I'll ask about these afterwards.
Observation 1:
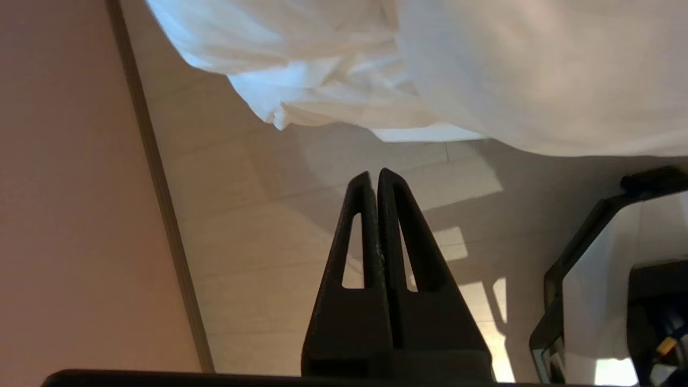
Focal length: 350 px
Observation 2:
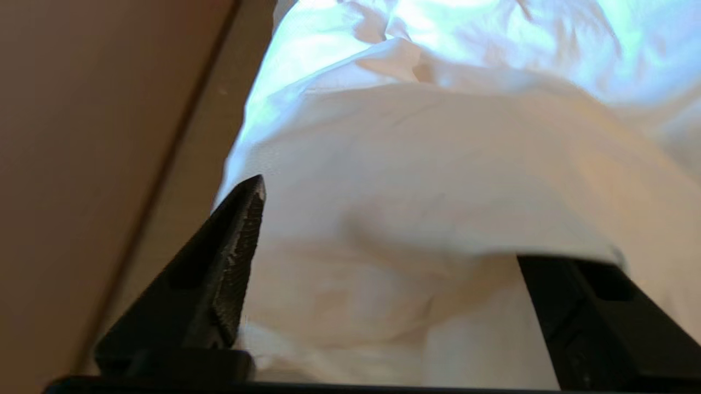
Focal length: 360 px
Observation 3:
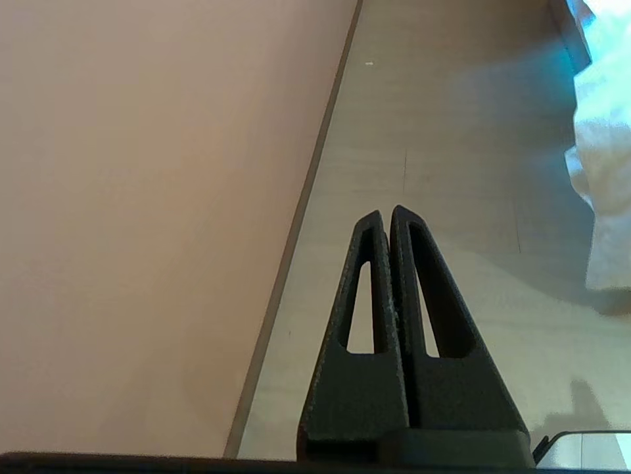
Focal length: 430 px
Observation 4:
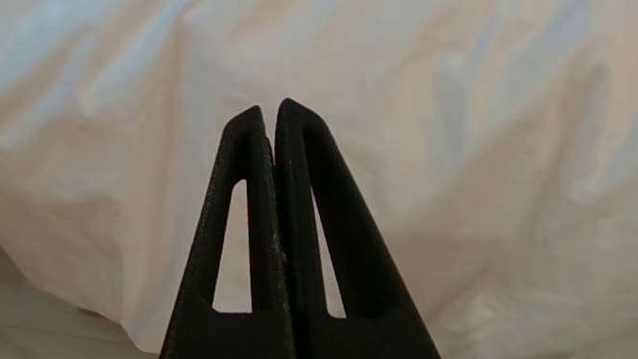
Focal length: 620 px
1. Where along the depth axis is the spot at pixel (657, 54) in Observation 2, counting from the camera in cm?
Around 42.3 cm
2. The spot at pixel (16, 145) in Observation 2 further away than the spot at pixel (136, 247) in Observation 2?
No
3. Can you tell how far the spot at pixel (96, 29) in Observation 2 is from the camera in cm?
Around 105.9 cm
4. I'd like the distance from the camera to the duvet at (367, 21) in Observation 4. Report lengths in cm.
Around 46.9 cm
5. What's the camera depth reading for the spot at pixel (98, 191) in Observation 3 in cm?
Around 44.9 cm
